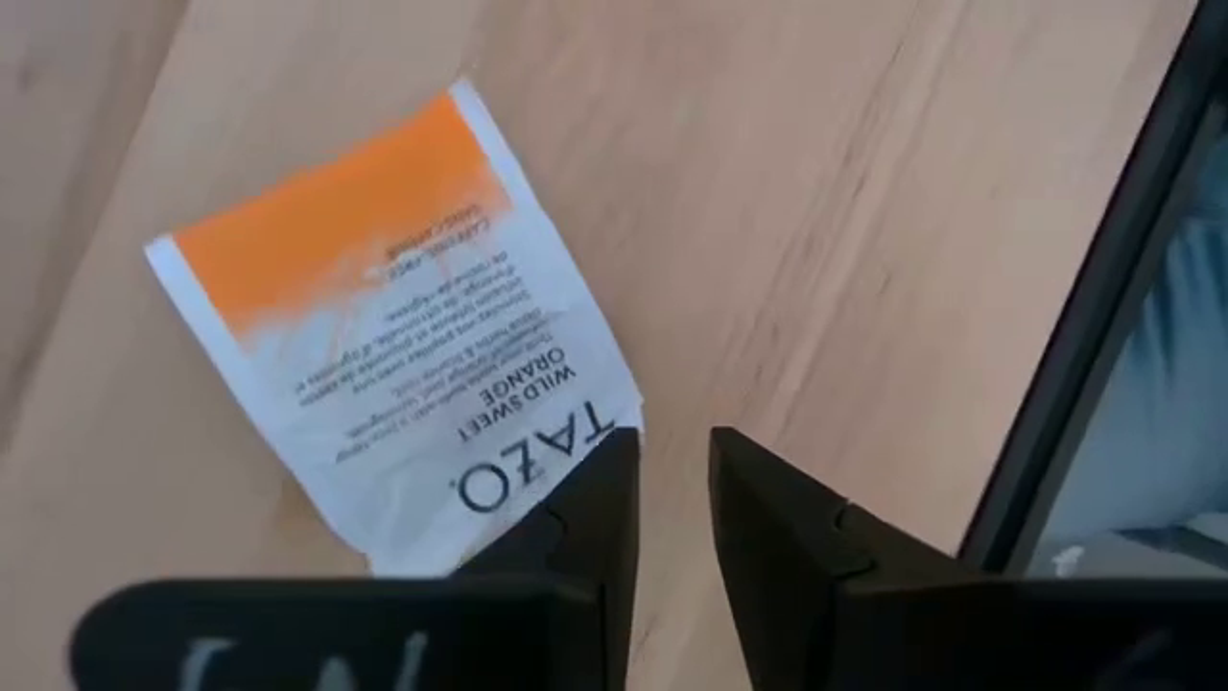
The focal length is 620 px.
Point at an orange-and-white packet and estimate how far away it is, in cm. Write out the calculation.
Position in the image: (380, 296)
Opposite edges: (259, 430), (567, 253)
Apparent size = √((567 − 259)² + (430 − 253)²) = 355 px
Real size ≈ 6.8 cm
Distance = focal length × real size ÷ apparent size = 620 × 6.8 ÷ 355 = 11.9 cm
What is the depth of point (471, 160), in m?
0.122
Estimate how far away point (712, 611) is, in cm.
14.5
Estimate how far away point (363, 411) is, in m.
0.120
